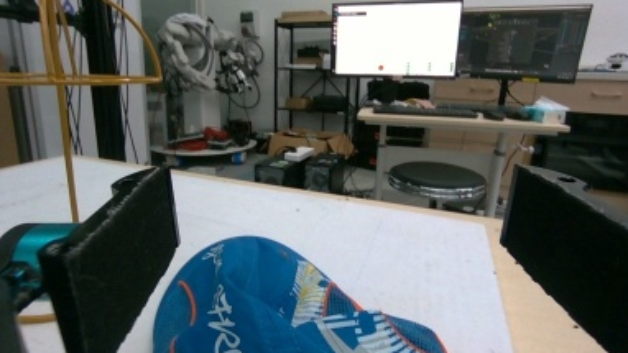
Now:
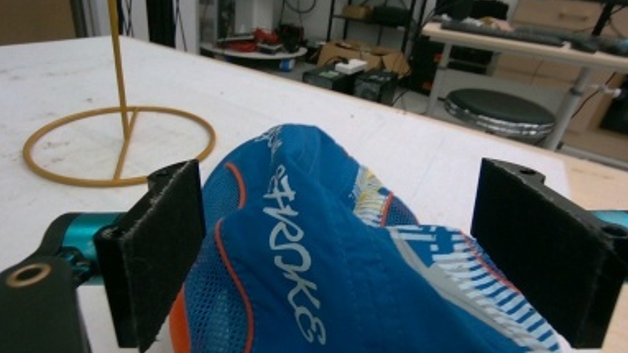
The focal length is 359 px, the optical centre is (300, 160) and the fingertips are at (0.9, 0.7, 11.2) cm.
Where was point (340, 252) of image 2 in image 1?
[268, 351]
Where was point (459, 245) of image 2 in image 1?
[381, 324]
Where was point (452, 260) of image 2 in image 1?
[375, 339]
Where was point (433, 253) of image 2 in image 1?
[357, 336]
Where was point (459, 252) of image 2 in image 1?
[381, 330]
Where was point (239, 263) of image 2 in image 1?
out of view
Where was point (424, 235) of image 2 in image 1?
[348, 321]
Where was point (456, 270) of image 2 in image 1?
[378, 347]
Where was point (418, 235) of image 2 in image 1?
[342, 322]
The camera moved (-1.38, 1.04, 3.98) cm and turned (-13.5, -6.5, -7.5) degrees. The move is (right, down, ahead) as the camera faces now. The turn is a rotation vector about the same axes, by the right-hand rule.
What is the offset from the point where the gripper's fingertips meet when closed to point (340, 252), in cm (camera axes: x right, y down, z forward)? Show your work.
Same point in image 1: (268, 351)
Lens distortion: small
Without the rotation = (268, 351) rotated by (13.5, 6.5, 7.5) degrees = (293, 250)
Parallax in x = 293 − 340 = -47 px
Pixels from centre = 293 − 300 = -7 px
Depth = (focal length × move right − pixels from centre × move ahead) ÷ parallax = (359 × (-1.38) − (-7) × 3.98) ÷ (-47) = (-495.42 − (-27.86)) ÷ (-47) = -467.56 ÷ (-47) = 9.9 cm
Right of the camera = (x − centre x) × depth ÷ focal length = (340 − 300) × 9.9 ÷ 359 = 1.1 cm
Down from the camera = (y − centre y) × depth ÷ focal length = (252 − 160) × 9.9 ÷ 359 = 2.5 cm
From the fingertips = (right, down, depth) − fingertips = (1.1, 2.5, 9.9) − (0.9, 0.7, 11.2) = (0.2, 1.8, -1.3) cm
Between the fingers? maybe
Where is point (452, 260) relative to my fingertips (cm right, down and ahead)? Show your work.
Same point in image 1: (375, 339)
Lens distortion: small
Without the rotation = (375, 339) rotated by (13.5, 6.5, 7.5) degrees = (393, 256)
Parallax in x = 393 − 452 = -59 px
Pixels from centre = 393 − 300 = 93 px
Depth = (focal length × move right − pixels from centre × move ahead) ÷ parallax = (359 × (-1.38) − 93 × 3.98) ÷ (-59) = (-495.42 − 370.14) ÷ (-59) = -865.56 ÷ (-59) = 14.7 cm
Right of the camera = (x − centre x) × depth ÷ focal length = (452 − 300) × 14.7 ÷ 359 = 6.2 cm
Down from the camera = (y − centre y) × depth ÷ focal length = (260 − 160) × 14.7 ÷ 359 = 4.1 cm
From the fingertips = (right, down, depth) − fingertips = (6.2, 4.1, 14.7) − (0.9, 0.7, 11.2) = (5.3, 3.4, 3.5) cm
Between the fingers? no
